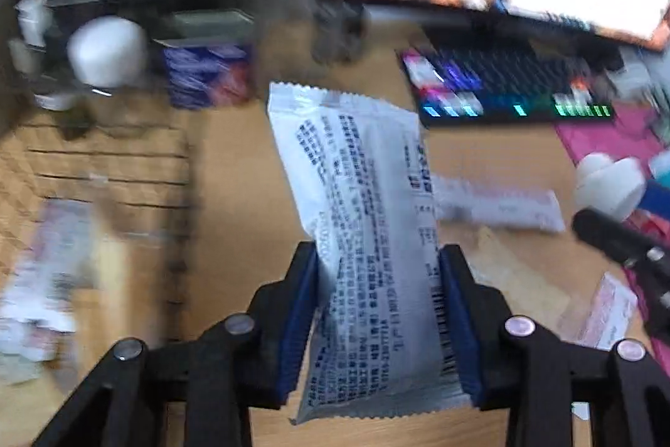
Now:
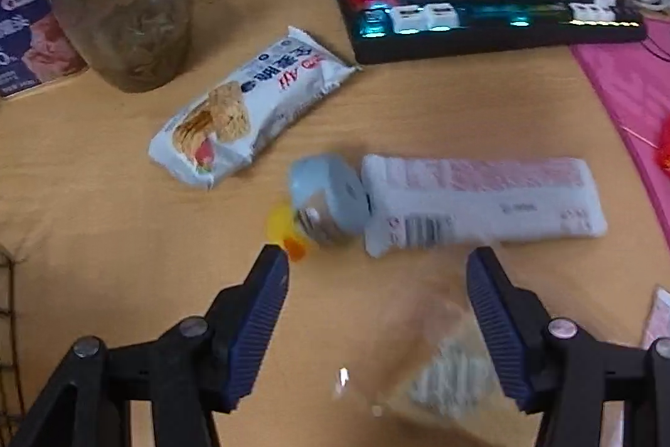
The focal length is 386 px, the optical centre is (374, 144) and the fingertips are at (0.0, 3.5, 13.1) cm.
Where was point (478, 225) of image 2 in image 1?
[485, 214]
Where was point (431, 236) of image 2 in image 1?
[457, 215]
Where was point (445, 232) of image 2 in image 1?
[466, 215]
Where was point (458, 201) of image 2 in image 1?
[474, 201]
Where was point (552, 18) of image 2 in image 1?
[543, 109]
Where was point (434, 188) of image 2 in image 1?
[461, 193]
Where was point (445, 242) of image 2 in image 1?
[466, 220]
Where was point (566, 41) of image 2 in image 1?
[552, 123]
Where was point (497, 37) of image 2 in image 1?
[504, 119]
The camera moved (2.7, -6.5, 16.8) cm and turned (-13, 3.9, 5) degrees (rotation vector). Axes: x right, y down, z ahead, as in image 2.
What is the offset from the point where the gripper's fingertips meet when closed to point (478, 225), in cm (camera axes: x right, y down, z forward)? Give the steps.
Match in image 1: (485, 214)
Lens distortion: small
Corrected for the turn = (485, 214) rotated by (13, -3.9, -5) degrees = (458, 117)
Disparity in y = 117 - 225 = -108 px
Pixels from centre = 117 - 144 = -27 px
Depth = (focal length · move down - pixels from centre · move ahead) / disparity = (386 · (-6.5) - (-27) · 16.8) / (-108) = (-2509 - (-453.6)) / (-108) = -2055.4 / (-108) = 19.0 cm
Right of the camera ≈ 5.4 cm
Down from the camera ≈ 4.2 cm
From the fingertips = (right, down, depth) - fingertips = (5.4, 4.2, 19.0) - (0.0, 3.5, 13.1) = (5.4, 0.7, 5.9) cm
Between the fingers? no
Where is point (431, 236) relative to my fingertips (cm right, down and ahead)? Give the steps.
Match in image 1: (457, 215)
Lens distortion: small
Corrected for the turn = (457, 215) rotated by (13, -3.9, -5) degrees = (431, 120)
Disparity in y = 120 - 236 = -116 px
Pixels from centre = 120 - 144 = -24 px
Depth = (focal length · move down - pixels from centre · move ahead) / disparity = (386 · (-6.5) - (-24) · 16.8) / (-116) = (-2509 - (-403.2)) / (-116) = -2105.8 / (-116) = 18.2 cm
Right of the camera = (x - centre x) · depth / focal length = (431 - 374) · 18.2 / 386 = 2.7 cm
Down from the camera = (y - centre y) · depth / focal length = (236 - 144) · 18.2 / 386 = 4.3 cm
From the fingertips = (right, down, depth) - fingertips = (2.7, 4.3, 18.2) - (0.0, 3.5, 13.1) = (2.7, 0.8, 5.1) cm
Between the fingers? no
